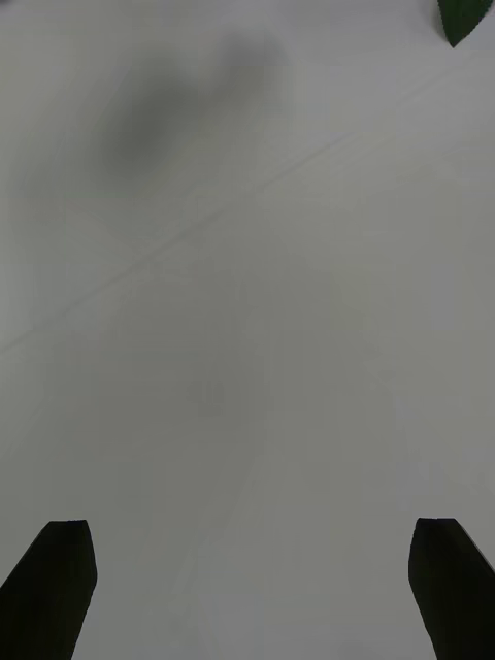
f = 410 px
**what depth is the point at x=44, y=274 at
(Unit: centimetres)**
39.4 cm.

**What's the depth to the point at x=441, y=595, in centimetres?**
8.9 cm.

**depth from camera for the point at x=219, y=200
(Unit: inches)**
13.5 in.

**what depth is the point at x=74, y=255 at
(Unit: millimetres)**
386 mm.

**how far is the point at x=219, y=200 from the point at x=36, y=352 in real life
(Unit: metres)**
0.216 m.

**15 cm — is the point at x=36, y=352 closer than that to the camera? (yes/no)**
No.

